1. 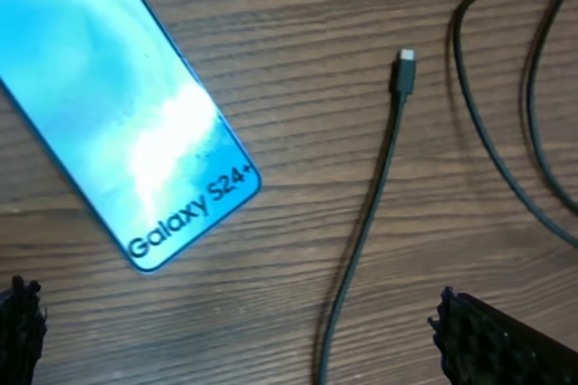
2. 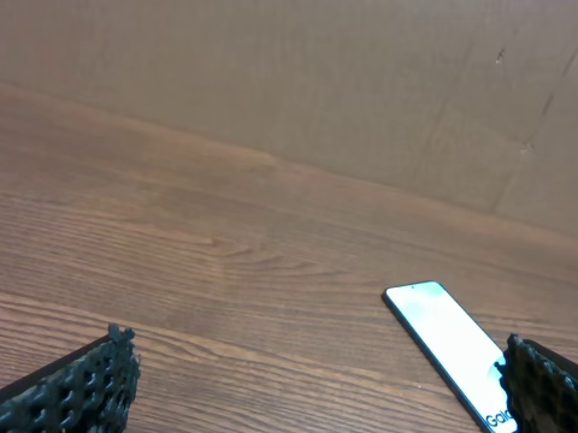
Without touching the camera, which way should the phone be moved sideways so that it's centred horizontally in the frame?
left
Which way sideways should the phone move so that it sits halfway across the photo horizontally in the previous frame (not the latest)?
right
